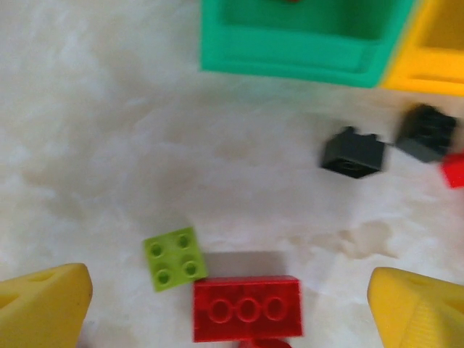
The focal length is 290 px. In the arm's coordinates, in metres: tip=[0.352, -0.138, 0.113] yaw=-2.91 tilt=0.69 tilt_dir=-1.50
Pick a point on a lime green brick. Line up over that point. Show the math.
Lime green brick: at (175, 258)
Where the gripper would land: (209, 261)
Gap right in the image ~ -0.022 m
Gap up in the image ~ 0.003 m
Image right, in the arm's axes = (cos(yaw), sin(yaw)) = (cos(-2.91), sin(-2.91)) = (-0.973, -0.230)
Image up, in the arm's axes = (-sin(yaw), cos(yaw)) = (0.230, -0.973)
Move = gap right * image right + gap up * image up = -0.022 * (-0.973, -0.230) + 0.003 * (0.230, -0.973) = (0.022, 0.002) m
Goal = tip + move = (0.352, -0.138) + (0.022, 0.002) = (0.374, -0.136) m
Length of the move = sqrt(0.022**2 + 0.002**2) = 0.022 m
Already lined up (within 0.02 m)? 0.022 >= 0.02, so no
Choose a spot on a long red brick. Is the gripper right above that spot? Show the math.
Long red brick: at (246, 308)
Where the gripper would land: (209, 261)
Gap right in the image ~ 0.021 m
Gap up in the image ~ -0.025 m
Image right, in the arm's axes = (cos(yaw), sin(yaw)) = (cos(-2.91), sin(-2.91)) = (-0.973, -0.230)
Image up, in the arm's axes = (-sin(yaw), cos(yaw)) = (0.230, -0.973)
Move = gap right * image right + gap up * image up = 0.021 * (-0.973, -0.230) + (-0.025) * (0.230, -0.973) = (-0.026, 0.019) m
Goal = tip + move = (0.352, -0.138) + (-0.026, 0.019) = (0.326, -0.119) m
Length of the move = sqrt((-0.026)**2 + 0.019**2) = 0.032 m
Lined up (within 0.02 m)? 0.032 >= 0.02, so no
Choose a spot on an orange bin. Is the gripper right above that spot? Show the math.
Orange bin: at (435, 51)
Where the gripper would land: (209, 261)
Gap right in the image ~ 0.134 m
Gap up in the image ~ 0.130 m
Image right, in the arm's axes = (cos(yaw), sin(yaw)) = (cos(-2.91), sin(-2.91)) = (-0.973, -0.230)
Image up, in the arm's axes = (-sin(yaw), cos(yaw)) = (0.230, -0.973)
Move = gap right * image right + gap up * image up = 0.134 * (-0.973, -0.230) + 0.130 * (0.230, -0.973) = (-0.100, -0.157) m
Goal = tip + move = (0.352, -0.138) + (-0.100, -0.157) = (0.252, -0.295) m
Length of the move = sqrt((-0.100)**2 + (-0.157)**2) = 0.186 m
Lined up (within 0.02 m)? 0.186 >= 0.02, so no
